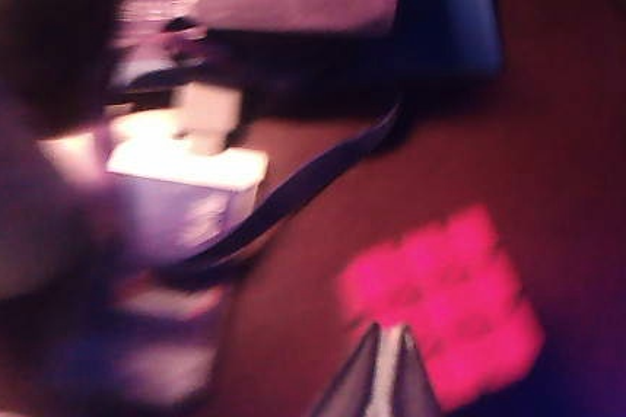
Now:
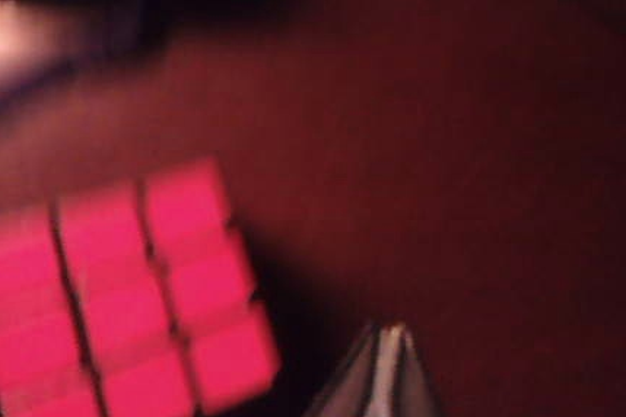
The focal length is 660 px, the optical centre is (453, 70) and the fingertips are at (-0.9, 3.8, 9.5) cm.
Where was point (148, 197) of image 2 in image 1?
[445, 225]
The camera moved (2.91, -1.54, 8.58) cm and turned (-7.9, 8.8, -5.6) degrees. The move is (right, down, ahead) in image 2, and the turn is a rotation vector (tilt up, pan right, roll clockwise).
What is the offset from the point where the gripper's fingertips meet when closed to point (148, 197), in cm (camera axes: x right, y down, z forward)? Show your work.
In image 1: (445, 225)
Lens distortion: small
Without the rotation = (445, 225) rotated by (7.9, -8.8, 5.6) degrees = (333, 127)
Disparity in x = 333 - 148 = 185 px
Pixels from centre = 333 - 453 = -120 px
Depth = (focal length · move right - pixels from centre · move ahead) / disparity = (660 · 2.91 - (-120) · 8.58) / 185 = (1920.6 - (-1029.6)) / 185 = 2950.2 / 185 = 15.9 cm
Right of the camera = (x - centre x) · depth / focal length = (148 - 453) · 15.9 / 660 = -7.3 cm
Down from the camera = (y - centre y) · depth / focal length = (197 - 70) · 15.9 / 660 = 3.1 cm
From the fingertips = (right, down, depth) - fingertips = (-7.3, 3.1, 15.9) - (-0.9, 3.8, 9.5) = (-6.4, -0.7, 6.4) cm
Between the fingers? no
